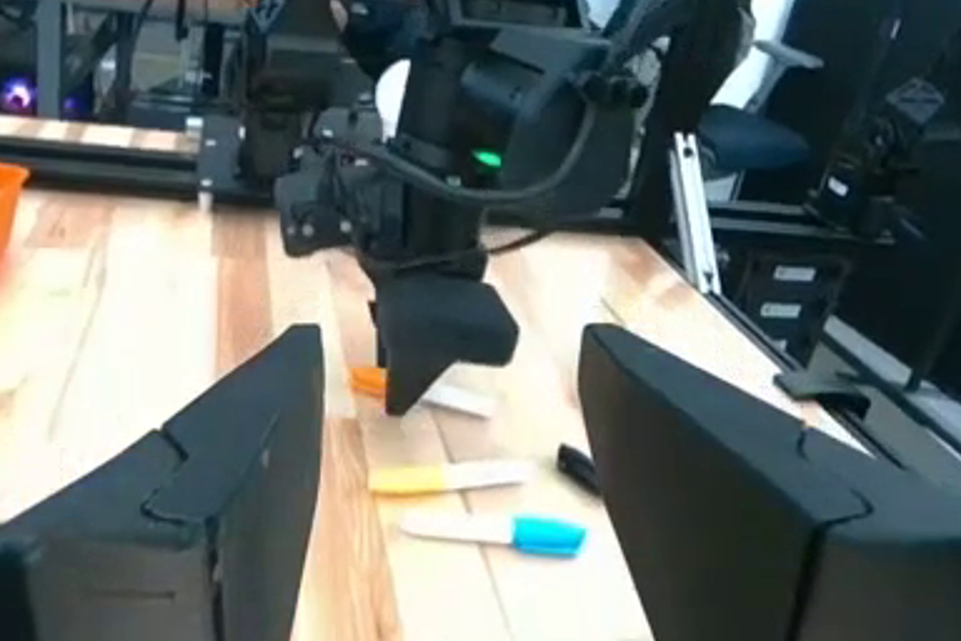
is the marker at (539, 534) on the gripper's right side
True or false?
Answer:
true
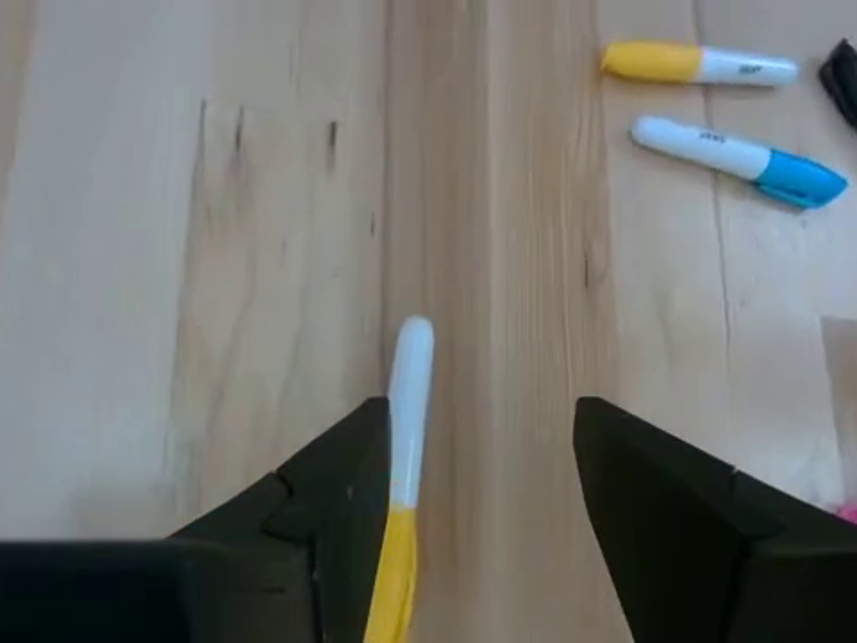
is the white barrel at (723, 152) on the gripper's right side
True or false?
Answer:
true
